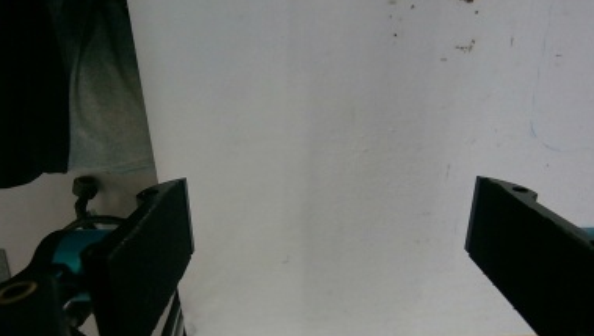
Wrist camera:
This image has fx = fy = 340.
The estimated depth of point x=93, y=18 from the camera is 35.0 cm.
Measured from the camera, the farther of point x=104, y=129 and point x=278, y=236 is point x=104, y=129.
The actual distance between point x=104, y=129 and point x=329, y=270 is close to 27.3 cm.
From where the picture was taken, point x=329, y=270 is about 31.0 cm away.
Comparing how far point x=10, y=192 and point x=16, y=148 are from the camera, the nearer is point x=16, y=148.
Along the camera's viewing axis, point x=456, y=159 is 28.2 cm out.
